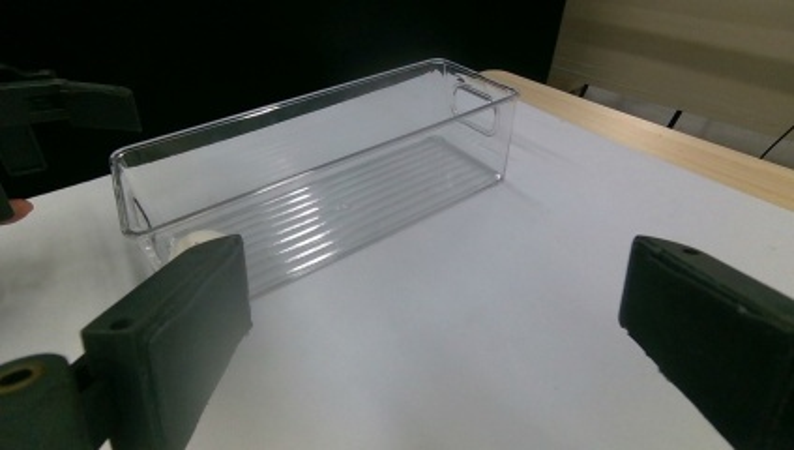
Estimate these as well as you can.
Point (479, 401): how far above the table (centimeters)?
0.0
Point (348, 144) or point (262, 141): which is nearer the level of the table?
point (348, 144)
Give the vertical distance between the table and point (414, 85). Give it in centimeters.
5.7
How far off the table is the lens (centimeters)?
19.1
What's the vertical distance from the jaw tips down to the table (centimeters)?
11.3
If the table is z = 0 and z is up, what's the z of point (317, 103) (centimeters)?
6.7
